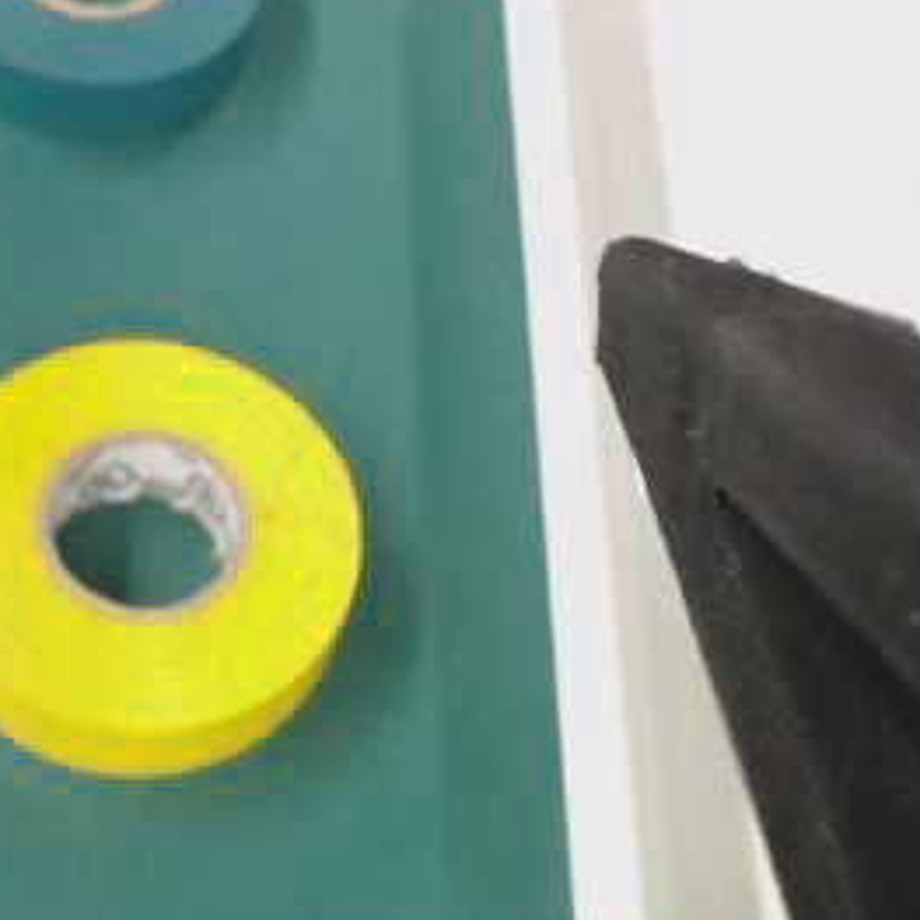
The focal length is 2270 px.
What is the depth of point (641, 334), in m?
0.152
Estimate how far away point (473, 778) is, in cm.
38.2
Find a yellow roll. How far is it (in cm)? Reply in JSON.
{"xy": [96, 683], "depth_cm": 36.3}
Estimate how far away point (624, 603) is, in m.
0.402
